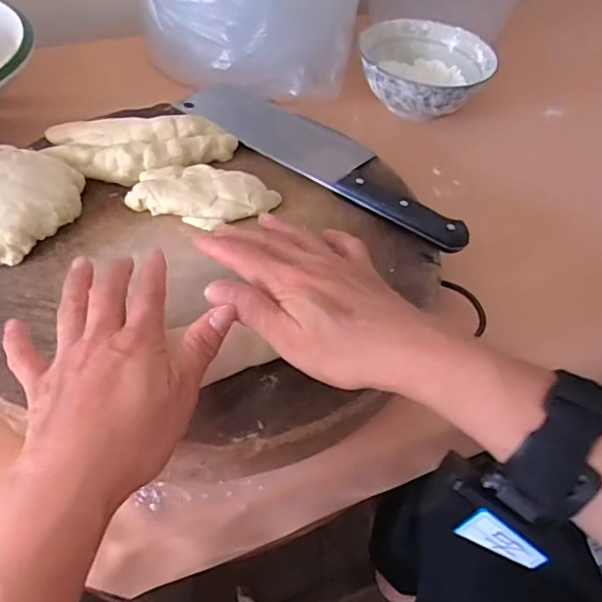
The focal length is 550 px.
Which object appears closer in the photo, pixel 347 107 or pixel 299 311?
pixel 299 311

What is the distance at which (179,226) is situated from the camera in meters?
0.422

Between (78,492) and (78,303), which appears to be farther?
(78,303)

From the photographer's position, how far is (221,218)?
0.419 m

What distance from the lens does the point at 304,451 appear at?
1.096ft

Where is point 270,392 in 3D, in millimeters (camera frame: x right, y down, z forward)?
(-19, 56, 337)

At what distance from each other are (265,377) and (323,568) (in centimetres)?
74.1

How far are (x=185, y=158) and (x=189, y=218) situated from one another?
0.202 feet

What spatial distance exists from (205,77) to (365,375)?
43.4 cm

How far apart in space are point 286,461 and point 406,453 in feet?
0.335

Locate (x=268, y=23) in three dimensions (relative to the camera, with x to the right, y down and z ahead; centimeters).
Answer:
(-3.3, -27.7, 54.9)

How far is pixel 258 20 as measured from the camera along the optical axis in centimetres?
54.3

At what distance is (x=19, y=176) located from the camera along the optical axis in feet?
1.290

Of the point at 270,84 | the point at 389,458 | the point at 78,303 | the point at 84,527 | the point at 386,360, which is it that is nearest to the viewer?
the point at 84,527

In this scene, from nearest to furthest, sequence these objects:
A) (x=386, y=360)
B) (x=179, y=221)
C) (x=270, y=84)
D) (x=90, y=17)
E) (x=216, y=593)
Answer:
(x=386, y=360) < (x=179, y=221) < (x=270, y=84) < (x=90, y=17) < (x=216, y=593)

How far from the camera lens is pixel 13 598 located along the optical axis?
19.6cm

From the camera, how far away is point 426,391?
270 millimetres

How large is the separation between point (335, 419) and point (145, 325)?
127mm

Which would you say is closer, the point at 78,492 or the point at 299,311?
the point at 78,492

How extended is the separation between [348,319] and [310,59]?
1.351 feet

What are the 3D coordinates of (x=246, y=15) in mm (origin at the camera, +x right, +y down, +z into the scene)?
(-53, -279, 538)

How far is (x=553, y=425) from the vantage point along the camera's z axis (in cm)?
24.4

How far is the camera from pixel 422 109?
1.903ft
